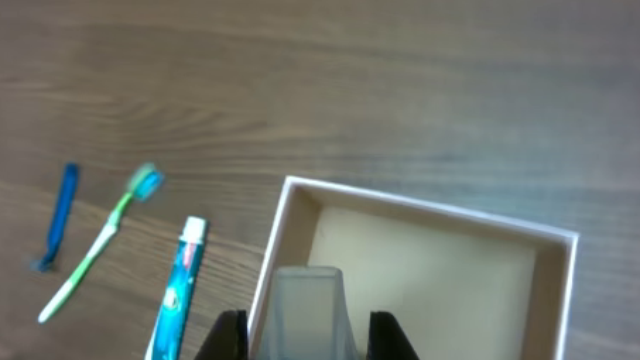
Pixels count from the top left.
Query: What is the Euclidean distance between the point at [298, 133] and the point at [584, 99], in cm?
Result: I'd say 25.0 centimeters.
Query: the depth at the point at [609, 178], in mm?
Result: Somewhere near 371 millimeters.
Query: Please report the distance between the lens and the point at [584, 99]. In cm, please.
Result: I'd say 38.9 centimeters.
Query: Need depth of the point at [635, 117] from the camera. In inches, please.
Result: Depth: 14.8 inches.
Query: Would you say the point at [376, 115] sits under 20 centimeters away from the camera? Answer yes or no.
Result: No
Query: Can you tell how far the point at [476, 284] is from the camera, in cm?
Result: The camera is 37.4 centimeters from the point at [476, 284].
